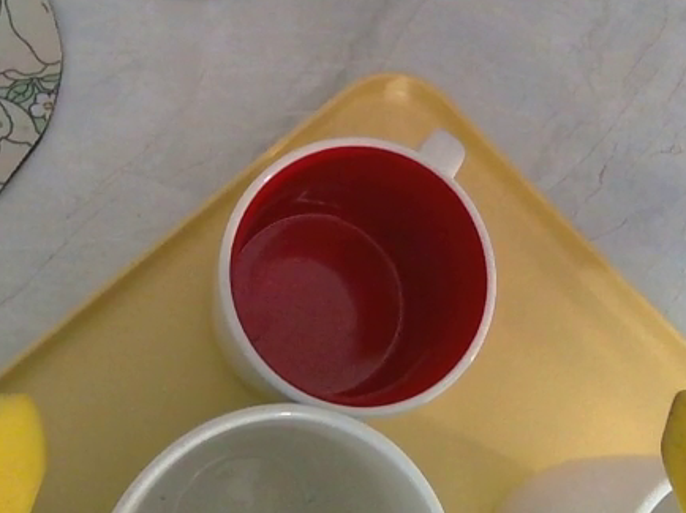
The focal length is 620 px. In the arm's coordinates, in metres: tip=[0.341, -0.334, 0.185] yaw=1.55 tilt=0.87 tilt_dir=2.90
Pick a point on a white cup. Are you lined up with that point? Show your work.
White cup: pixel (296, 486)
Where the gripper would land if it went straight down: (291, 434)
Gap right in the picture ≈ 0.017 m
Gap up in the picture ≈ -0.017 m
Picture right, in the arm's axes = (cos(yaw), sin(yaw)) = (cos(1.55), sin(1.55)) = (0.021, 1.000)
Picture up, in the arm's axes = (-sin(yaw), cos(yaw)) = (-1.000, 0.021)
Move = gap right · picture right + gap up · picture up = 0.017 · (0.021, 1.000) + (-0.017) · (-1.000, 0.021) = (0.017, 0.017) m
Target = tip + move = (0.341, -0.334) + (0.017, 0.017) = (0.358, -0.317) m
Distance to move = √(0.017² + 0.017²) = 0.024 m
Lined up (within 0.02 m)? 0.024 ≥ 0.02, so no
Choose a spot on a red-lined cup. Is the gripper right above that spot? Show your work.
Red-lined cup: pixel (354, 300)
Where the gripper would land if it went straight down: (291, 434)
Gap right in the picture ≈ 0.039 m
Gap up in the picture ≈ 0.053 m
Picture right, in the arm's axes = (cos(yaw), sin(yaw)) = (cos(1.55), sin(1.55)) = (0.021, 1.000)
Picture up, in the arm's axes = (-sin(yaw), cos(yaw)) = (-1.000, 0.021)
Move = gap right · picture right + gap up · picture up = 0.039 · (0.021, 1.000) + 0.053 · (-1.000, 0.021) = (-0.052, 0.040) m
Target = tip + move = (0.341, -0.334) + (-0.052, 0.040) = (0.289, -0.294) m
Distance to move = √((-0.052)² + 0.040²) = 0.066 m
Lined up (within 0.02 m)? 0.066 ≥ 0.02, so no
